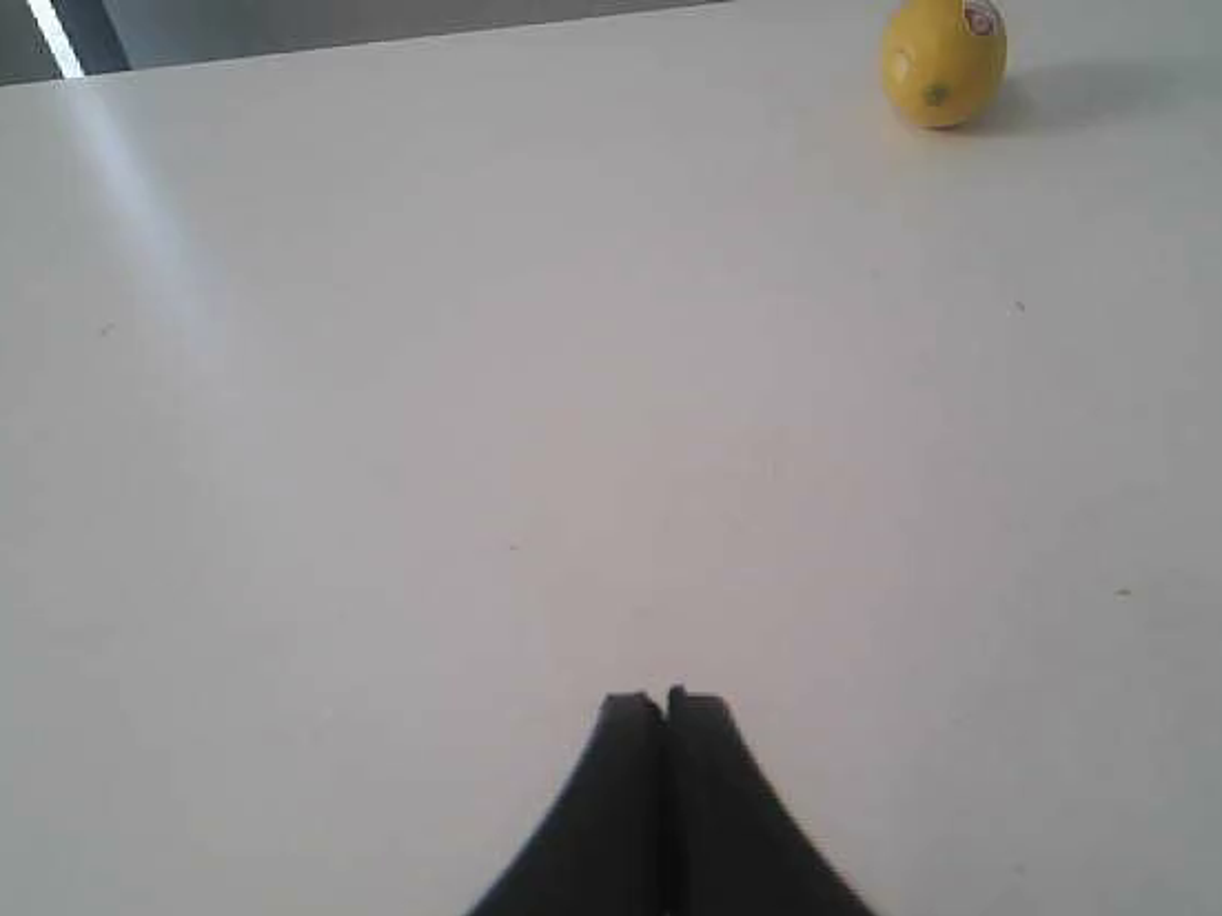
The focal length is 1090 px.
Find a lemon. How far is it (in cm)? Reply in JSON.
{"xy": [941, 60], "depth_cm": 46.9}
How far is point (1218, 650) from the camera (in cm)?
27.7
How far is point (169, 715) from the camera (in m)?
0.296
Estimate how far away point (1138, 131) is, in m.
0.494
